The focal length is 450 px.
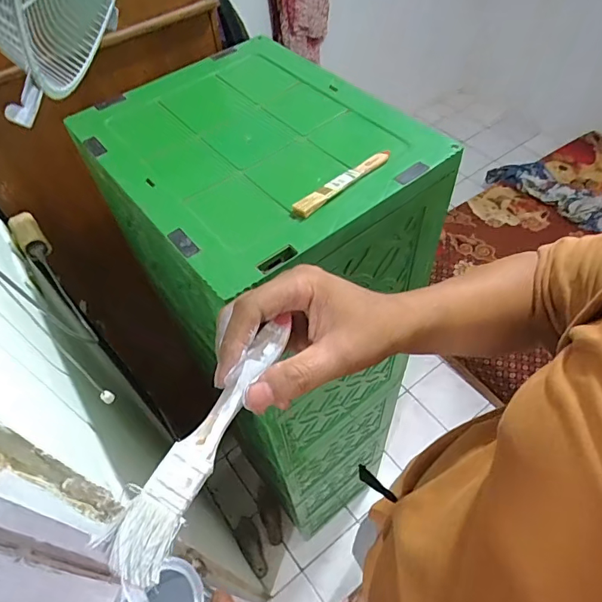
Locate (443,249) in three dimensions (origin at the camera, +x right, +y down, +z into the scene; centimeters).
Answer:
(84.4, -30.3, 267.8)

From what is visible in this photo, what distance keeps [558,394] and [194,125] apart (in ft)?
2.32

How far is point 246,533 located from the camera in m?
1.94

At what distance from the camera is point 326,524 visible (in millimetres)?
1994

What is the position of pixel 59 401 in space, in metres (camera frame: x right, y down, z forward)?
(-0.299, 0.125, 0.560)

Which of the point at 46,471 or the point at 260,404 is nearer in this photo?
the point at 260,404

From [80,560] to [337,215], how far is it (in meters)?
0.48

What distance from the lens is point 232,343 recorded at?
25.4cm

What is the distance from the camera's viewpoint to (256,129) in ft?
2.38

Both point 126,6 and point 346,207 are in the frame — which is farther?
point 126,6

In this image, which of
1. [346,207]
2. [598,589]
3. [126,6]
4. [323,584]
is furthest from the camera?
[323,584]

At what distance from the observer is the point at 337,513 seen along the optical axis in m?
1.99

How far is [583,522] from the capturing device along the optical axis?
0.22 metres

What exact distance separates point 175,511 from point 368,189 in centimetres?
47.7

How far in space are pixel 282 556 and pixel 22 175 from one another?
5.724 feet

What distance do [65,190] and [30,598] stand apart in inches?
31.99

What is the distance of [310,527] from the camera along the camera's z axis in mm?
1974

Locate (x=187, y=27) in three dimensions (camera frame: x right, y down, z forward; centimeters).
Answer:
(-21.8, -52.8, 87.2)

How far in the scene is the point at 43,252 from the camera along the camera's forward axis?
89.3cm

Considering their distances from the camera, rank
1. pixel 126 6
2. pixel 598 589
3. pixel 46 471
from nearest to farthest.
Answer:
1. pixel 598 589
2. pixel 46 471
3. pixel 126 6

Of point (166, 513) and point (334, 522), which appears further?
point (334, 522)

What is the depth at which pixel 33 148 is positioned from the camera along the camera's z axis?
88.6 centimetres

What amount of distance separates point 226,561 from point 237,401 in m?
1.90
